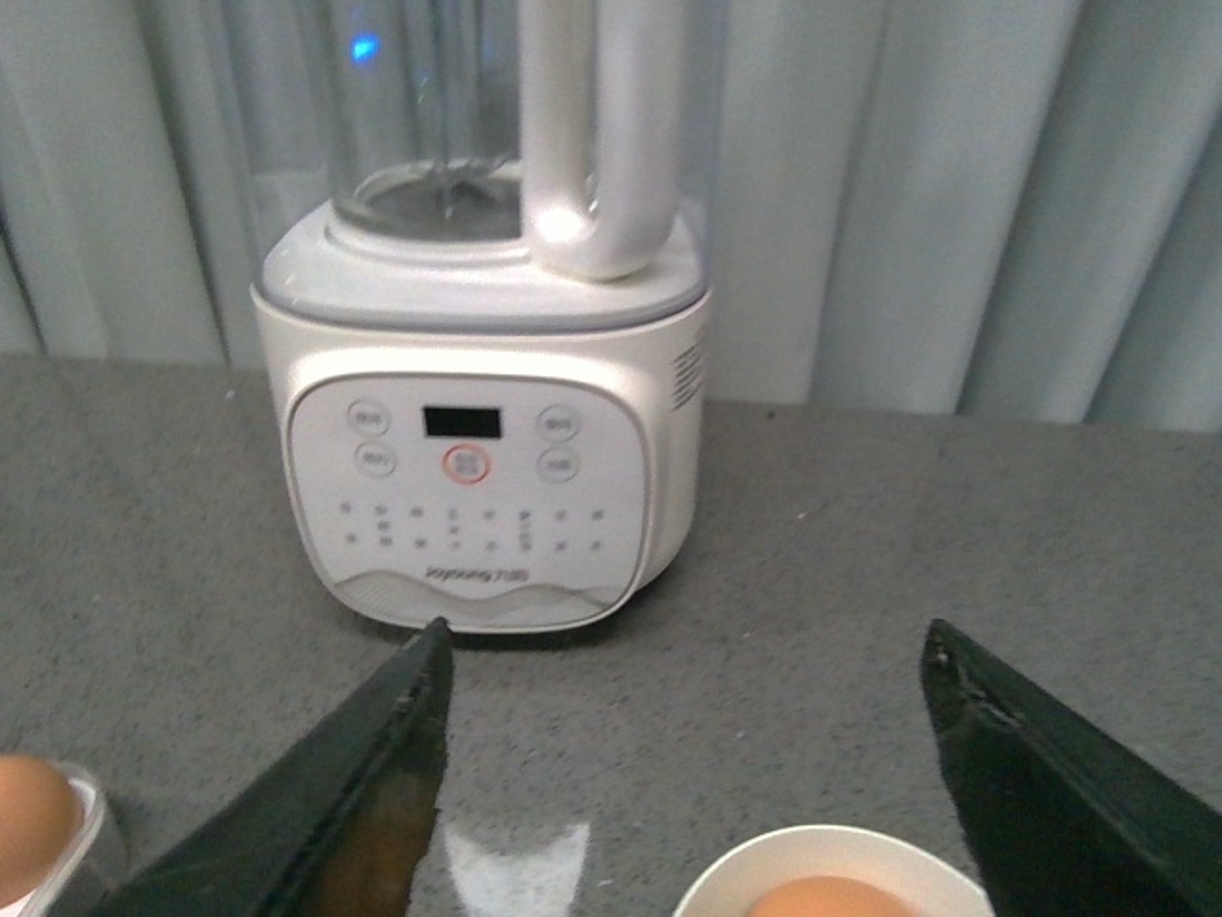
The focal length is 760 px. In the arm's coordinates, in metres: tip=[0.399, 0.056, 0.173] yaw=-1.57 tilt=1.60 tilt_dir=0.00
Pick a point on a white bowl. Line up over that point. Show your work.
White bowl: pixel (787, 854)
Going straight down, the gripper lands: below the picture
Gap right in the picture ≈ 0.046 m
Gap up in the picture ≈ 0.074 m
Picture right, in the arm's axes = (cos(yaw), sin(yaw)) = (cos(-1.57), sin(-1.57)) = (0.001, -1.000)
Picture up, in the arm's axes = (-sin(yaw), cos(yaw)) = (1.000, 0.001)
Move = gap right × picture right + gap up × picture up = 0.046 × (0.001, -1.000) + 0.074 × (1.000, 0.001) = (0.074, -0.046) m
Target = tip + move = (0.399, 0.056) + (0.074, -0.046) = (0.473, 0.010) m
Distance to move = √(0.074² + (-0.046)²) = 0.087 m
Lined up before moving (within 0.02 m)? 0.087 ≥ 0.02, so no
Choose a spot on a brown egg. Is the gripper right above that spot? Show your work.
Brown egg: pixel (41, 807)
Going straight down, the gripper lands: below the picture
Gap right in the picture ≈ -0.196 m
Gap up in the picture ≈ 0.085 m
Picture right, in the arm's axes = (cos(yaw), sin(yaw)) = (cos(-1.57), sin(-1.57)) = (0.001, -1.000)
Picture up, in the arm's axes = (-sin(yaw), cos(yaw)) = (1.000, 0.001)
Move = gap right × picture right + gap up × picture up = -0.196 × (0.001, -1.000) + 0.085 × (1.000, 0.001) = (0.085, 0.196) m
Target = tip + move = (0.399, 0.056) + (0.085, 0.196) = (0.484, 0.252) m
Distance to move = √(0.085² + 0.196²) = 0.214 m
Lined up (within 0.02 m)? 0.214 ≥ 0.02, so no
